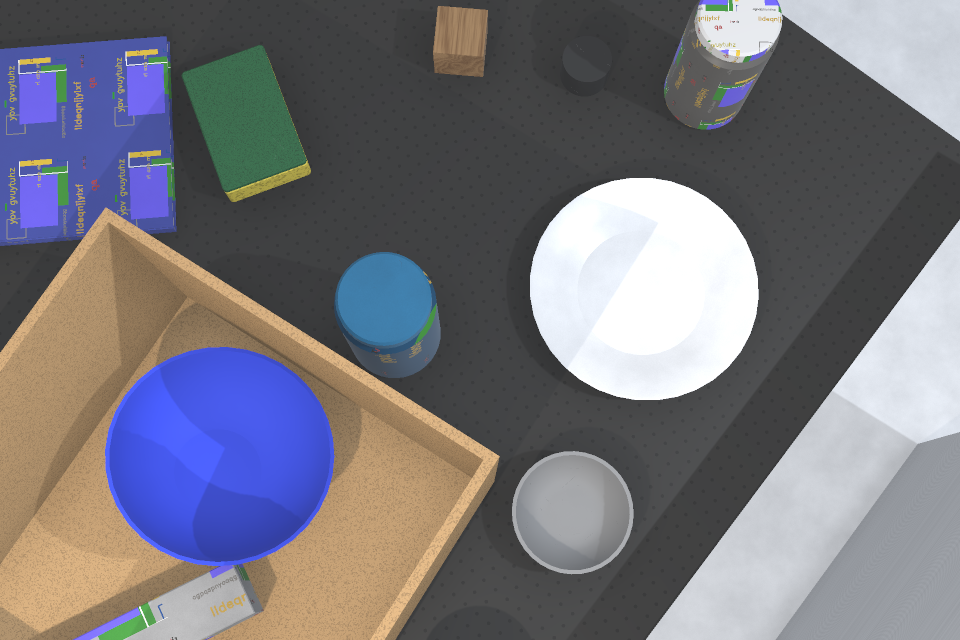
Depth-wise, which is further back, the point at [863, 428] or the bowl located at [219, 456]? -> The point at [863, 428]
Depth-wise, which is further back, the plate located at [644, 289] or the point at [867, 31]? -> The point at [867, 31]
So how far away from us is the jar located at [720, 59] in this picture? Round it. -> 89 cm
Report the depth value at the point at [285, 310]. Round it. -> 99 cm
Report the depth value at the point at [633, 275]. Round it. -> 99 cm
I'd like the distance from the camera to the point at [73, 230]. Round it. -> 99 cm
